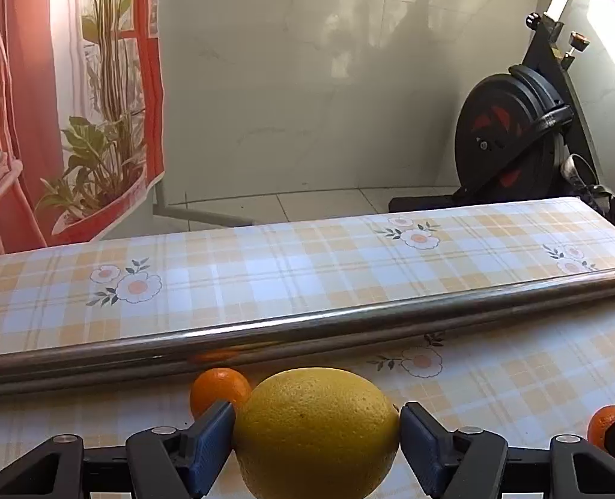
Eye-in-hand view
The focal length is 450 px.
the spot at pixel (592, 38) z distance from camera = 107.9 cm
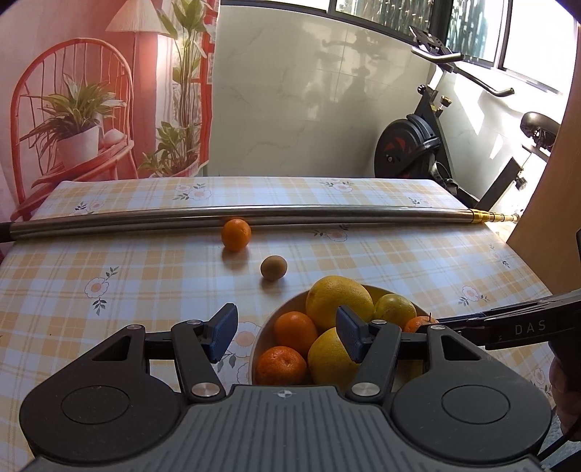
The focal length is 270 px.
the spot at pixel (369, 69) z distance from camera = 124.8 cm
